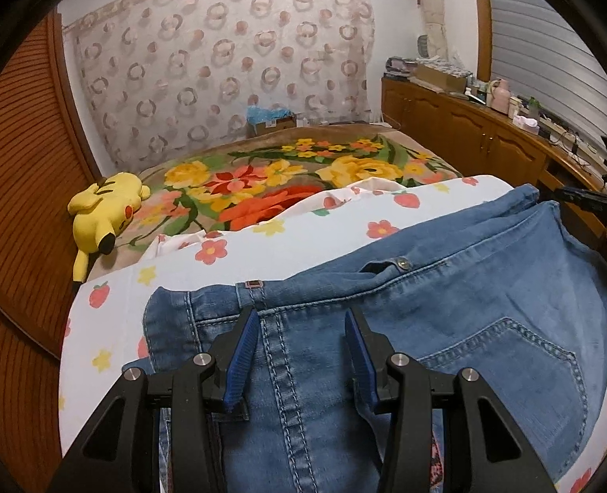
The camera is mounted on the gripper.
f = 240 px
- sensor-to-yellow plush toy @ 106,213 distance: 60.8 cm
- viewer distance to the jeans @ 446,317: 14.0 cm
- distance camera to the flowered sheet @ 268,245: 24.5 cm
